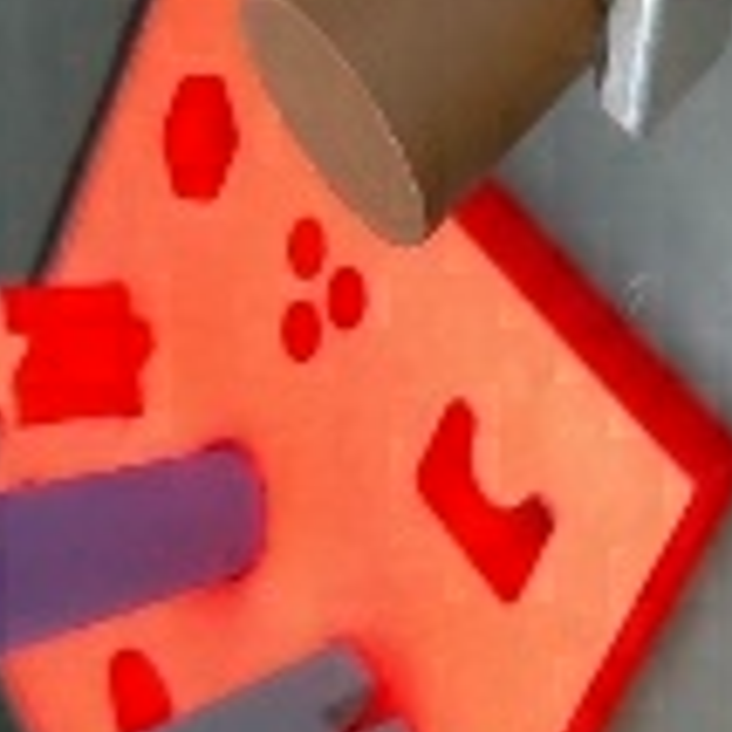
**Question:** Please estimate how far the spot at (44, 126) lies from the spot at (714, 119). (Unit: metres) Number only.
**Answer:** 0.297

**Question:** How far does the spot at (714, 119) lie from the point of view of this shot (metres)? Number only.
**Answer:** 0.310

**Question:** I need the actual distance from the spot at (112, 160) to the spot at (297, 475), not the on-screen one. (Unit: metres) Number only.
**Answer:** 0.119

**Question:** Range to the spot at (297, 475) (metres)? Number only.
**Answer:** 0.352

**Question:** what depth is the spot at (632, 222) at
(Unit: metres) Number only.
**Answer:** 0.329

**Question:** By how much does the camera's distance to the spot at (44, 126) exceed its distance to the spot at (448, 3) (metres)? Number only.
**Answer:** 0.353

